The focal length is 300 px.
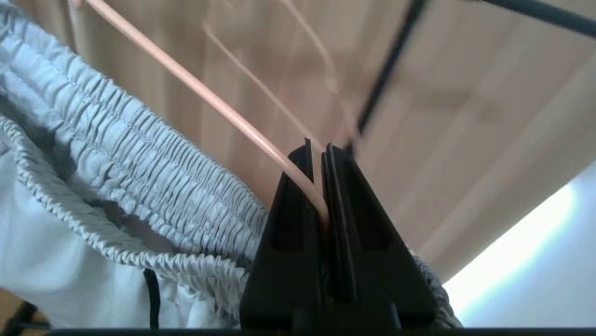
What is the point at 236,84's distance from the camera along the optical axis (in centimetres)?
76.6

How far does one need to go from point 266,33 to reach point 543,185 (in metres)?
0.890

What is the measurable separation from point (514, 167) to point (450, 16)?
0.479m

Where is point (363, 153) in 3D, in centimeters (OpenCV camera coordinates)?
(20.4, -4.7, 92.7)

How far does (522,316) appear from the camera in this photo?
2.914 feet

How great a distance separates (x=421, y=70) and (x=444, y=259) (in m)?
0.772

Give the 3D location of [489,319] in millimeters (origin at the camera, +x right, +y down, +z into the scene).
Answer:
(630, 492, 981)

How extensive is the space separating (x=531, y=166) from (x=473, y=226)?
27.8 centimetres

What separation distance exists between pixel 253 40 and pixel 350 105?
0.303 meters

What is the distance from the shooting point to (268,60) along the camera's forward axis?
722mm

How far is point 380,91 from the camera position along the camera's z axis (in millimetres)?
791

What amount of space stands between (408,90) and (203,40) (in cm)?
52.6

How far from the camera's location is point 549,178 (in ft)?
2.833

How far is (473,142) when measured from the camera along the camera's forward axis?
0.853m

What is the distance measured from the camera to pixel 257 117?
838 mm

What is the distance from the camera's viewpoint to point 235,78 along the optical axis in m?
0.756

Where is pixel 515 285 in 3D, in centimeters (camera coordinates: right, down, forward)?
(67.6, 35.8, 92.7)

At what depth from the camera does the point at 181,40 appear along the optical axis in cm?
68.2
